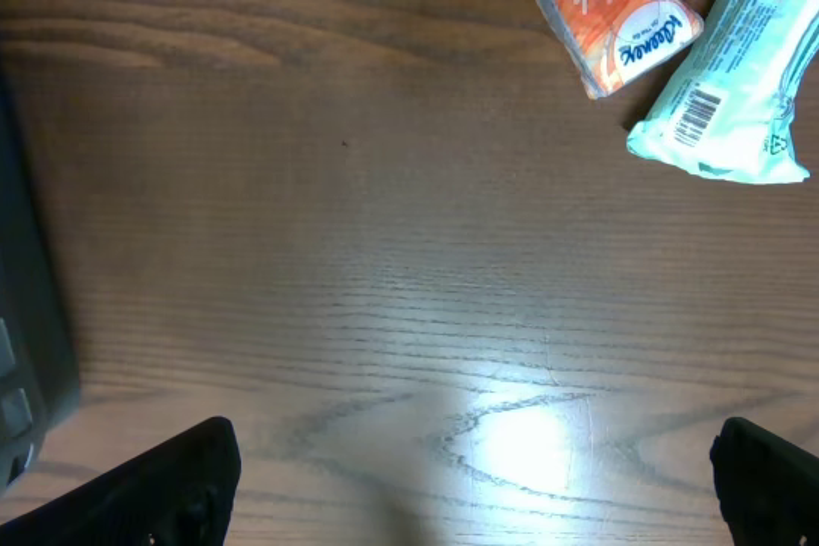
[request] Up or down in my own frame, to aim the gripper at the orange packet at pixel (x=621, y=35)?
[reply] Up.
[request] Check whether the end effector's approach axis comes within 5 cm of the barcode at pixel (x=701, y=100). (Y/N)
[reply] N.
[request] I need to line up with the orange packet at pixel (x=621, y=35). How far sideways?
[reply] Right 6.4 cm.
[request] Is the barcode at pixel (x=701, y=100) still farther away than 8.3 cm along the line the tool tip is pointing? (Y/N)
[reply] Y.
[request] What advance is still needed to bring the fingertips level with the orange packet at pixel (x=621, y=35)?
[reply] ~16.0 cm.
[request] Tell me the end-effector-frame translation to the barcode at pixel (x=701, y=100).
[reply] Right 10.2 cm, up 4.6 cm and forward 15.7 cm.
